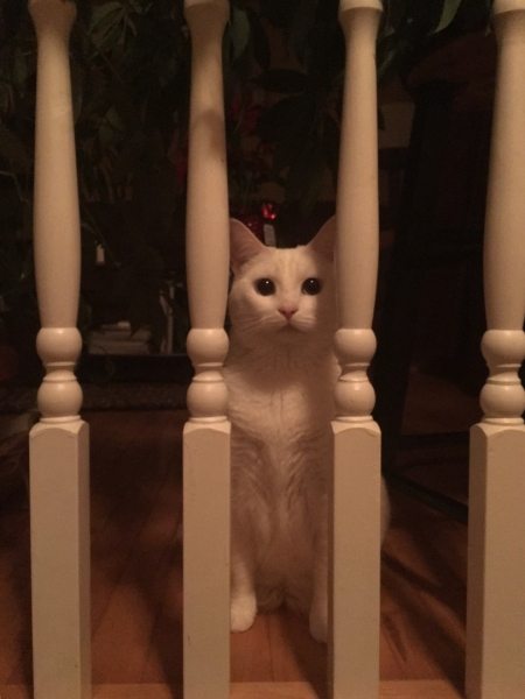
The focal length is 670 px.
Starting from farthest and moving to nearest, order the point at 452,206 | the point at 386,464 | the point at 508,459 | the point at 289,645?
the point at 452,206 > the point at 386,464 > the point at 289,645 > the point at 508,459

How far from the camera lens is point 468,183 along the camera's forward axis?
1.95 meters

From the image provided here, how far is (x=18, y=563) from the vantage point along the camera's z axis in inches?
39.4

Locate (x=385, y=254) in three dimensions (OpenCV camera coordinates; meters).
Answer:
(0.40, -0.31, 2.19)

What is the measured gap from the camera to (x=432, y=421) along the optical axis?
2.01 meters

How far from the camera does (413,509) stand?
48.9 inches

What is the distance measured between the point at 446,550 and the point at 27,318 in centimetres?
84

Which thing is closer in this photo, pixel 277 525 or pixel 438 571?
pixel 277 525

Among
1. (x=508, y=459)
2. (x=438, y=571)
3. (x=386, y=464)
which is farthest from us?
(x=386, y=464)

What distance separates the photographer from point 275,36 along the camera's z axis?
2396 millimetres

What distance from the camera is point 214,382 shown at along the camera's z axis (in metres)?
0.63

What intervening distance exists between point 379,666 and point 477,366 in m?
1.76

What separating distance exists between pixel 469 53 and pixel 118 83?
459 millimetres

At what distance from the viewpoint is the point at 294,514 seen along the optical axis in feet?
2.61

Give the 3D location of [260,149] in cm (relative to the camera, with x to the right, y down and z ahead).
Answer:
(0, -47, 160)

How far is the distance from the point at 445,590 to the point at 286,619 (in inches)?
9.0

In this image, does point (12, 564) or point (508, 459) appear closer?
point (508, 459)

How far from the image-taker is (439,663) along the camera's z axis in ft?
2.38

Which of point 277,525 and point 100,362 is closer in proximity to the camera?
point 277,525

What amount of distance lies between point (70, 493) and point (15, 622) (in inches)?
12.2

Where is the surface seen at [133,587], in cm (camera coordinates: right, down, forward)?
(-18, 32, 92)

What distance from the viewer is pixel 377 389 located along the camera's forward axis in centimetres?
123

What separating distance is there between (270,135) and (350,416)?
47 centimetres
